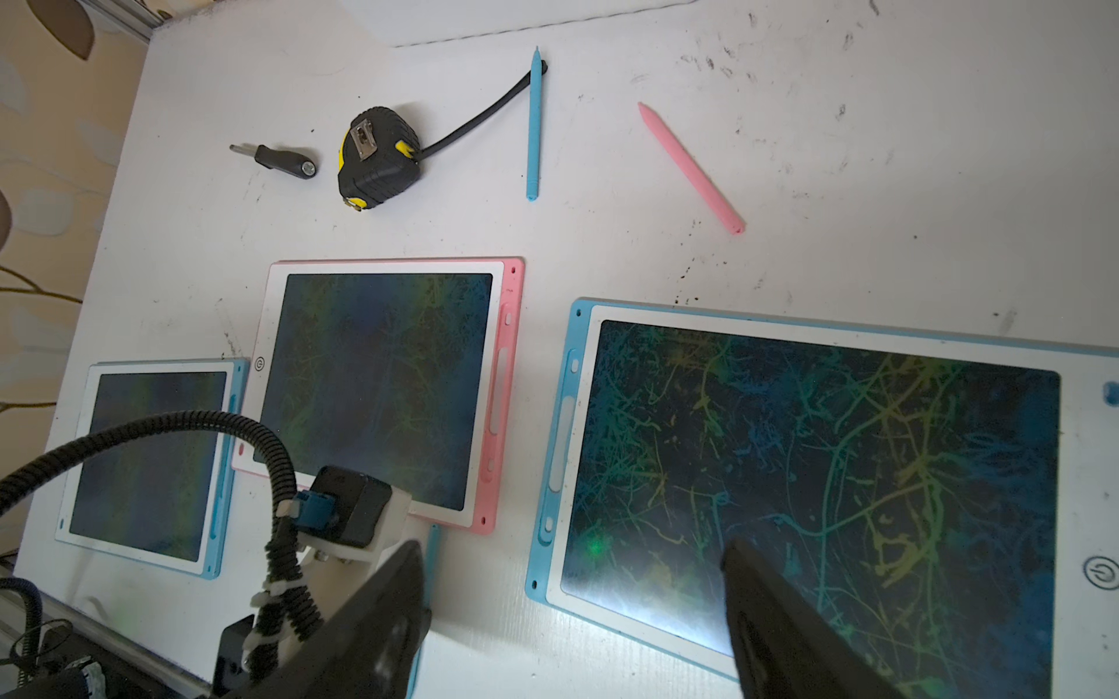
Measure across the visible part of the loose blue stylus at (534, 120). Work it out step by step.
True size ≈ 11.9 cm
Edge pixels: (531, 200), (537, 48)
Size in pixels = sqrt((537 - 531)^2 + (200 - 48)^2) = 152 px
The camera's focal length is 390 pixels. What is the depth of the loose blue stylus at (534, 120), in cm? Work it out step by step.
Distance = focal length * true size / size in pixels = 390 * 11.9 / 152 = 30.5 cm
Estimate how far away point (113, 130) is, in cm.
54.6
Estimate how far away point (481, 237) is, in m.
0.314
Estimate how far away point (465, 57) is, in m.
0.350
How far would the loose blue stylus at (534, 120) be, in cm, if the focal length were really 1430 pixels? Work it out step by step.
Distance = focal length * true size / size in pixels = 1430 * 11.9 / 152 = 112.0 cm
